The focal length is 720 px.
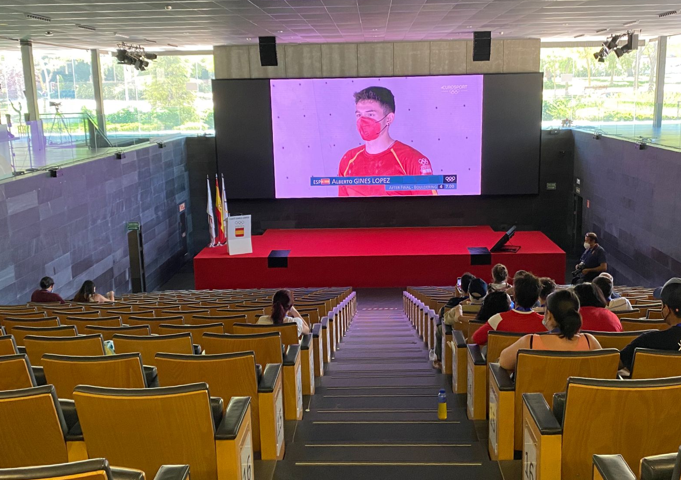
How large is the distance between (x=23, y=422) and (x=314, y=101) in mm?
15919

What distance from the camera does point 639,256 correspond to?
554 inches

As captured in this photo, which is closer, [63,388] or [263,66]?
[63,388]

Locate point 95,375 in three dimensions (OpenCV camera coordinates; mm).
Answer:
(-1170, 646, 3436)

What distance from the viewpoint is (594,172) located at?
1688cm

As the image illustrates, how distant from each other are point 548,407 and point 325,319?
4315mm

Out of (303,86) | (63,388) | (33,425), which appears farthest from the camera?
(303,86)

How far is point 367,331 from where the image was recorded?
1037 cm

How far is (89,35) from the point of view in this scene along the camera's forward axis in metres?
15.1

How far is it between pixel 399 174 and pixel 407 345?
9892mm

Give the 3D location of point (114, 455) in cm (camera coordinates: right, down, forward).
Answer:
(-86, 82, 272)

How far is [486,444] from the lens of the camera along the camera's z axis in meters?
4.22

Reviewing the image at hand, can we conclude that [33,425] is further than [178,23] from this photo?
No

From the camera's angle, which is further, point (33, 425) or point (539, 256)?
point (539, 256)

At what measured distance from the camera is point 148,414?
266 centimetres

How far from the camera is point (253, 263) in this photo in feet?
51.1

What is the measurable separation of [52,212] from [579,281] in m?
8.33

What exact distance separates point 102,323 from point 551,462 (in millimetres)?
4096

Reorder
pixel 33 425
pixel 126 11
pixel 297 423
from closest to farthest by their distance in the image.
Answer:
pixel 33 425 → pixel 297 423 → pixel 126 11

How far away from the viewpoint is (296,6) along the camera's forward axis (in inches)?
439

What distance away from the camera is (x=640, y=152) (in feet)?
45.5

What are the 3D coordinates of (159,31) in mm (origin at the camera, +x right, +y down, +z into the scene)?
(-3604, -4142, 14538)

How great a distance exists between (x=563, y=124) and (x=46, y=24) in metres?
12.5
